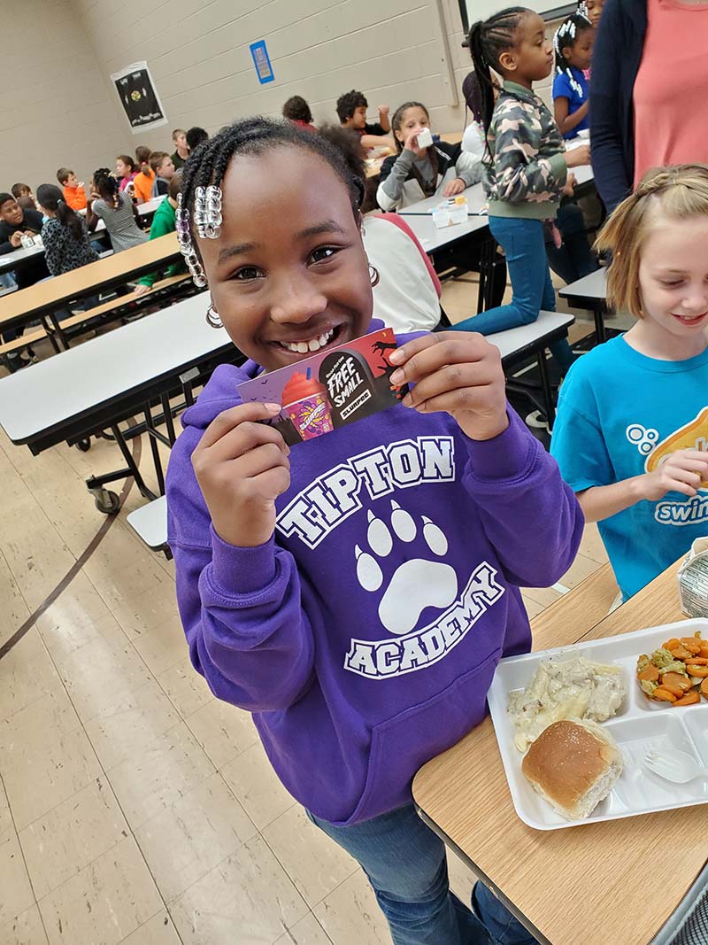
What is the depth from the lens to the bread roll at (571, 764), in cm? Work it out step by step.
Opposite edges: (541, 732), (608, 795)
Physical span parallel to the image plane ≈ 10.7 cm
Span in pixels = sqrt((608 - 541)^2 + (795 - 732)^2) = 92 px
Focal length ≈ 640 px
Depth = focal length * physical span / span in pixels = 640 * 10.7 / 92 = 74.4 cm
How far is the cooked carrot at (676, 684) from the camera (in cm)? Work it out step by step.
Opposite edges: (663, 674), (688, 690)
Physical span parallel to the image plane ≈ 3.8 cm
Span in pixels = sqrt((688 - 663)^2 + (690 - 674)^2) = 30 px
Depth = focal length * physical span / span in pixels = 640 * 3.8 / 30 = 81.1 cm
